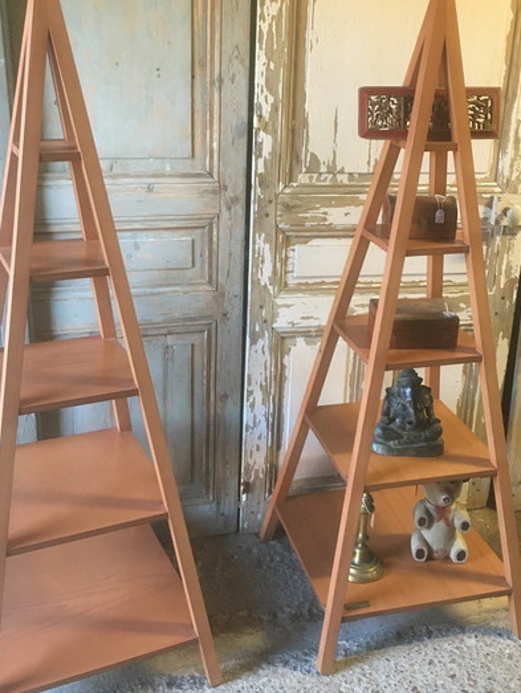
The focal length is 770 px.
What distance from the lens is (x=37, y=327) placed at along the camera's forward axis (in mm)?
2183

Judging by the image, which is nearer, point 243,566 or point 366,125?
point 366,125

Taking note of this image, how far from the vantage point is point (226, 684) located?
198 centimetres

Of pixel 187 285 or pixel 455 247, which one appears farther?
pixel 187 285

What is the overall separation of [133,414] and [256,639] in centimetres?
75

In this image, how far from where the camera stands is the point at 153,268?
2.21 metres

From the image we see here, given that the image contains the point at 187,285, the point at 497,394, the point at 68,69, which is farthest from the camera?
the point at 187,285

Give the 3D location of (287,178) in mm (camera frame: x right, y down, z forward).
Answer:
(76, -486, 2202)

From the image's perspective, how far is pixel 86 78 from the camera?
2.00 meters

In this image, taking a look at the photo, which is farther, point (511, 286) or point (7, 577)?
point (511, 286)

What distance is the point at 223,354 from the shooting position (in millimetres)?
2354

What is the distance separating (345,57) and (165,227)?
69 cm

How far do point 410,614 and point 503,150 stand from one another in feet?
4.58

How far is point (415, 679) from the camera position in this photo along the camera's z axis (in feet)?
6.63

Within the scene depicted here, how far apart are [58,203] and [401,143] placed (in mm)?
927

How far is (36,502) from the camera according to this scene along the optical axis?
1.75m

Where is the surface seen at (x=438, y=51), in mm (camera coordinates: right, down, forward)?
(395, -658, 1691)

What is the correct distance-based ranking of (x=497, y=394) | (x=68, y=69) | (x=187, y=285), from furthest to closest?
1. (x=187, y=285)
2. (x=497, y=394)
3. (x=68, y=69)

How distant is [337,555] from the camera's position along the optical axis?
194 centimetres

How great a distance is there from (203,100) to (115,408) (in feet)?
2.87

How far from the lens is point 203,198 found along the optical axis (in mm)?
2174

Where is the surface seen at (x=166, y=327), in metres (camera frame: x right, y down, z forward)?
(-0.28, -0.06, 2.28)

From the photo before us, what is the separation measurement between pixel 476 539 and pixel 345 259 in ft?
3.02
